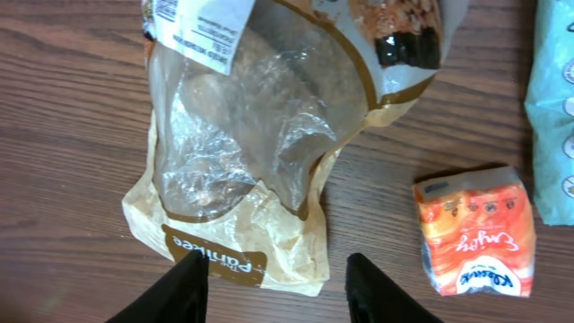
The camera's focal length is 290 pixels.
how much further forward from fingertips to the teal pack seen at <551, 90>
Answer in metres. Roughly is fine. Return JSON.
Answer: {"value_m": 0.06}
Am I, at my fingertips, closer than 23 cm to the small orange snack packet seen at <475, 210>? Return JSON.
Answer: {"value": true}
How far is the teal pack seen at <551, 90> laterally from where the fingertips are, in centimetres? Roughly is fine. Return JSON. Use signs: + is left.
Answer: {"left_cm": -12}
